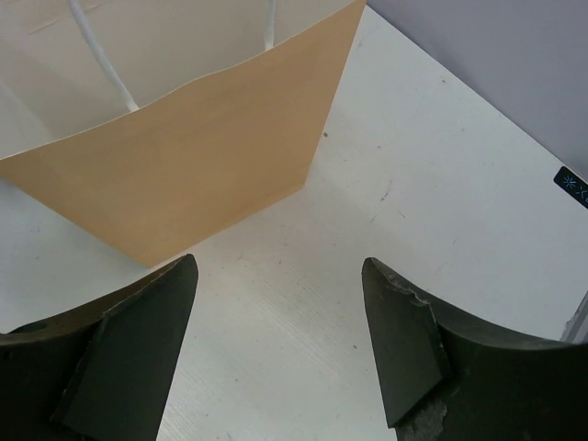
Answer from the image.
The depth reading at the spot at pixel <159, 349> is 11 centimeters.
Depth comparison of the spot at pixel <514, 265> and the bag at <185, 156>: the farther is the spot at pixel <514, 265>.
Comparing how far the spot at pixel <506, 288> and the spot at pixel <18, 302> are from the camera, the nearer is the spot at pixel <18, 302>.
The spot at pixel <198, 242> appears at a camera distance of 41 centimeters.
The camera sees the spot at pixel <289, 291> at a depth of 41 centimeters.
